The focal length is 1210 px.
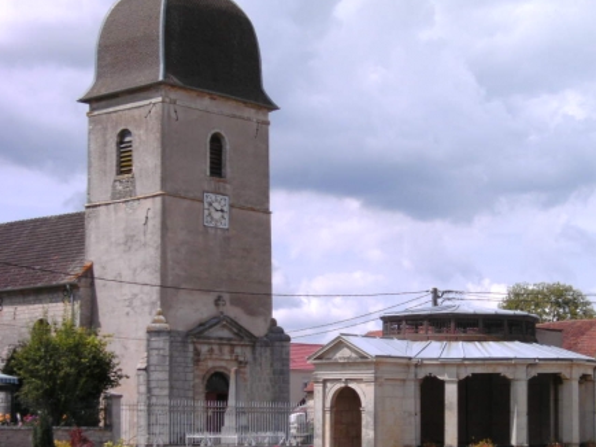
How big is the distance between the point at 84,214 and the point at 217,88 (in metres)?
7.93

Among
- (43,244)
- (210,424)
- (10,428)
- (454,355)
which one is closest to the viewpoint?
(454,355)

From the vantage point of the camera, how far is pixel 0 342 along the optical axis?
5084cm

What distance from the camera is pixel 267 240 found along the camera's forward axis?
166ft

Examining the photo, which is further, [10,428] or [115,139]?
[115,139]

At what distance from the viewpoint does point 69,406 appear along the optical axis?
4022 centimetres

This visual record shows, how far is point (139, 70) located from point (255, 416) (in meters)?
14.4

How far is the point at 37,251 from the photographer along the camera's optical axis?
171 feet

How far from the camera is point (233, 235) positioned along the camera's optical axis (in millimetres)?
49405

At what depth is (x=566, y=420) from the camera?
30397 millimetres

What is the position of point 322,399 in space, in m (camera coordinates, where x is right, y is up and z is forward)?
(0.59, -4.24, 29.06)

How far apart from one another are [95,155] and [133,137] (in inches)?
90.0

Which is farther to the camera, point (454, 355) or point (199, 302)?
point (199, 302)

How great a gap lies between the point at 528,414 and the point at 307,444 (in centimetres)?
1363

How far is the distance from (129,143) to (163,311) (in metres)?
7.21

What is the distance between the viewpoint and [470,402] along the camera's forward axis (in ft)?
106

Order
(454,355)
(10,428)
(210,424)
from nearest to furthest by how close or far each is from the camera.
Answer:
(454,355) → (10,428) → (210,424)

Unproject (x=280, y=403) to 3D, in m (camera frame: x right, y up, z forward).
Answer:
(-0.70, -7.02, 47.12)

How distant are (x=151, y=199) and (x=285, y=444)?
35.9ft

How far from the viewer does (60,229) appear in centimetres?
5251

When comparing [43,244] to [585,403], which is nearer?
[585,403]

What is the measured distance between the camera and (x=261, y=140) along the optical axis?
50.9 m

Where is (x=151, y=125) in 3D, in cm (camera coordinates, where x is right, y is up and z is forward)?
(-564, 377, 4749)
